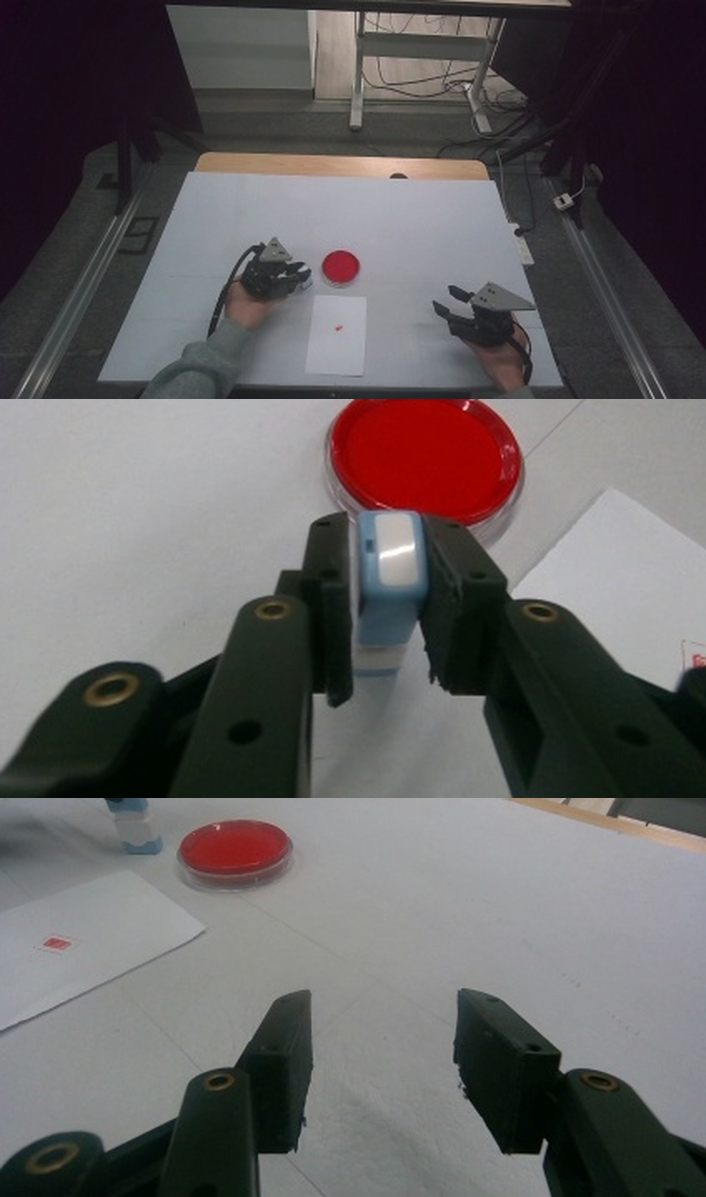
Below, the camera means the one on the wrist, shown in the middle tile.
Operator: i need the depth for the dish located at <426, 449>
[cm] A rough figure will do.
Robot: 16
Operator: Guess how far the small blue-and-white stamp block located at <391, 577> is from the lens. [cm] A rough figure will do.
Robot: 10
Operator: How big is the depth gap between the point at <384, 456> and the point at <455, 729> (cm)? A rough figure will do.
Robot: 3
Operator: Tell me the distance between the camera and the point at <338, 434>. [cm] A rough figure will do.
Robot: 16
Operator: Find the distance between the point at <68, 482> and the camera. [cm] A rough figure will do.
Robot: 16
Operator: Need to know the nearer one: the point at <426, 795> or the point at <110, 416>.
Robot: point at <426, 795>
